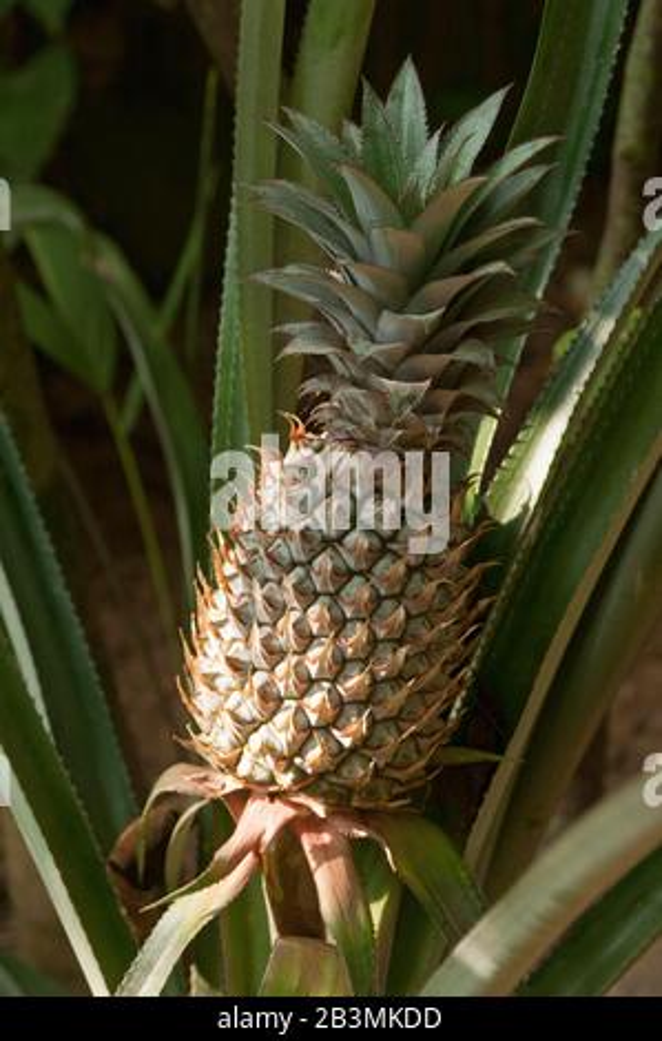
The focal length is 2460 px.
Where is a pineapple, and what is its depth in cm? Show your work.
Position in the image: (381, 382)
Endpoints: (308, 794), (408, 63)
Size in pixels = sqrt((408 - 308)^2 + (794 - 63)^2) = 738 px
Real size: about 28.8 cm
Depth = focal length * real size / size in pixels = 2460 * 28.8 / 738 = 96.0 cm
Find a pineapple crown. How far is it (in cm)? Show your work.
Position in the image: (406, 269)
Endpoints: (401, 446), (410, 60)
Size in pixels = sqrt((410 - 401)^2 + (446 - 60)^2) = 386 px
Real size: about 15.2 cm
Depth = focal length * real size / size in pixels = 2460 * 15.2 / 386 = 96.9 cm
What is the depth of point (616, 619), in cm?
100.7
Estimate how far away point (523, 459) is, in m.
1.033
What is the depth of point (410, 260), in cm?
96.5
